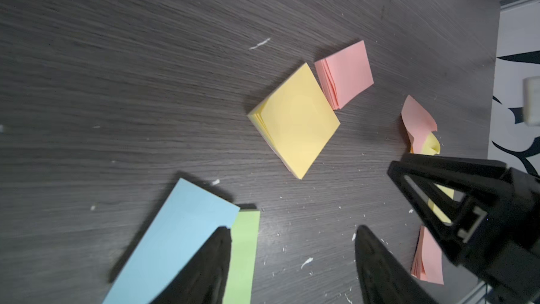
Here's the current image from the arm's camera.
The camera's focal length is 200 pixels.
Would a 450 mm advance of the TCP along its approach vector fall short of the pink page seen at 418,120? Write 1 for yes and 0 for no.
0
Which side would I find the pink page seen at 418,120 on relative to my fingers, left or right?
Right.
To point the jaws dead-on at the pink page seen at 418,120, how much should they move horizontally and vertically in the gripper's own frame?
201 mm to the right / 48 mm down.
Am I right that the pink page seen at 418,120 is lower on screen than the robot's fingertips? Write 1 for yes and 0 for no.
0.
